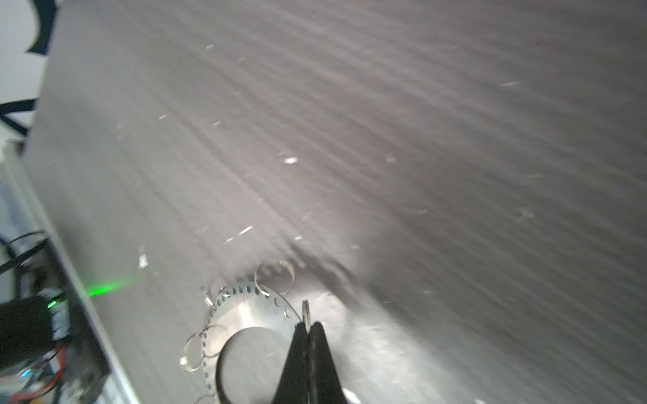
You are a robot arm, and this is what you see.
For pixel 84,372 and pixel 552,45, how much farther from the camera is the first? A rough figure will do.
About 14cm.
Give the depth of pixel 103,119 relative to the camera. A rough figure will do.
About 24cm.
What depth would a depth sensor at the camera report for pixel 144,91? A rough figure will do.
About 21cm.
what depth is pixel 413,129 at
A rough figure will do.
About 12cm.
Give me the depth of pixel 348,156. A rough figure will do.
About 13cm.
